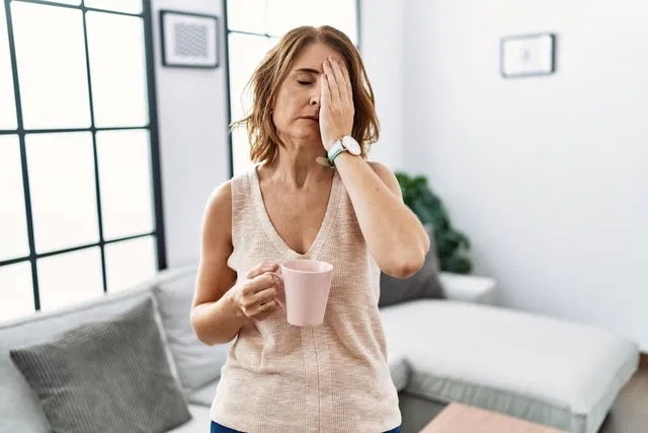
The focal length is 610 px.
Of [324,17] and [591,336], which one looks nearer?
[591,336]

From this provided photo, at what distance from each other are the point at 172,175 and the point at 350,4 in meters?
1.76

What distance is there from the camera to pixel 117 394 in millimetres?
1845

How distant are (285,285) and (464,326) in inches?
82.8

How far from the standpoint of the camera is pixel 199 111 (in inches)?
105

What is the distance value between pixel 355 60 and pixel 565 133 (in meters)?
2.79

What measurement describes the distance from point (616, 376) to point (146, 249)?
6.54 ft

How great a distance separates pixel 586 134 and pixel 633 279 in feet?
2.75

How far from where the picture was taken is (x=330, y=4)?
352 centimetres

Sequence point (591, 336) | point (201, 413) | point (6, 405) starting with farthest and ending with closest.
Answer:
point (591, 336), point (201, 413), point (6, 405)

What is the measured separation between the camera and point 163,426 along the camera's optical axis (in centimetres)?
193

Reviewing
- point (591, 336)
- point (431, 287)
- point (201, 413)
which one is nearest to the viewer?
point (201, 413)

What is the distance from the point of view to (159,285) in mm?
2326

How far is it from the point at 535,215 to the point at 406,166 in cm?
93

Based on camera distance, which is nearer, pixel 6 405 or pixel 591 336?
pixel 6 405

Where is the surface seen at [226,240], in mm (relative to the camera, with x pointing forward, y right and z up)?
(1044, -166, -41)

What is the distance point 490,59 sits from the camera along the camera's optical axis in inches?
147

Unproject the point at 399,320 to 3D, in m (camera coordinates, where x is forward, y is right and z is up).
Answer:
(2.95, 0.36, -0.50)

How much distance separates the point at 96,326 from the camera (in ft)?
6.31

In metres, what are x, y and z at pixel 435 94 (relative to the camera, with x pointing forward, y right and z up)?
(3.98, 0.72, 0.79)

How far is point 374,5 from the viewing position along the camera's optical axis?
3.81 metres

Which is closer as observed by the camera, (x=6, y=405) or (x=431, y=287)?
(x=6, y=405)

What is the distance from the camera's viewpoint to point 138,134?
8.14ft
